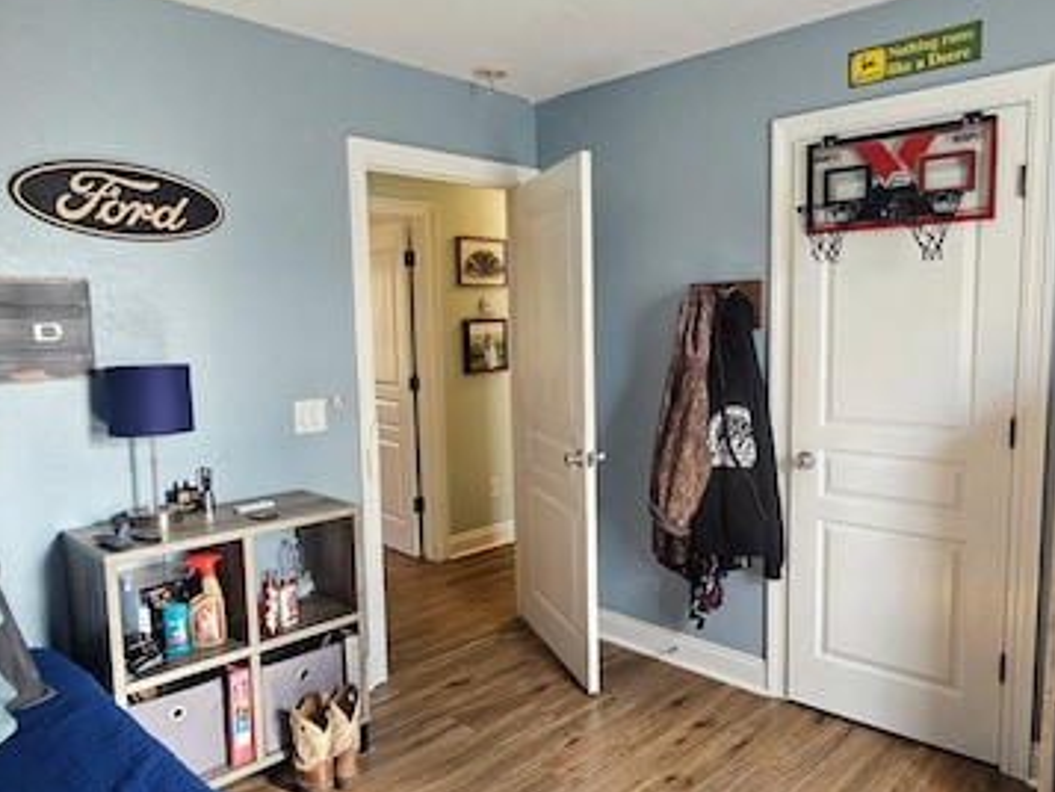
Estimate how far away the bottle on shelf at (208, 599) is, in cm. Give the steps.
Opposite edges: (202, 551), (210, 648)
True size ≈ 29.8 cm
Size in the image = √((210 - 202)² + (648 - 551)²) = 97 px
Focal length ≈ 780 px
Depth = focal length · true size / size in the image = 780 · 29.8 / 97 = 239.6 cm
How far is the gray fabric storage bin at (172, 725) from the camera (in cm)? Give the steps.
Opposite edges: (127, 709), (225, 709)
True size ≈ 28.5 cm
Size in the image = 225 - 127 = 98 px
Depth = focal length · true size / size in the image = 780 · 28.5 / 98 = 226.8 cm
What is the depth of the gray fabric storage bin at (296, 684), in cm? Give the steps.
Opposite edges: (281, 648), (281, 751)
True size ≈ 32.0 cm
Size in the image = 751 - 648 = 103 px
Depth = focal length · true size / size in the image = 780 · 32.0 / 103 = 242.3 cm
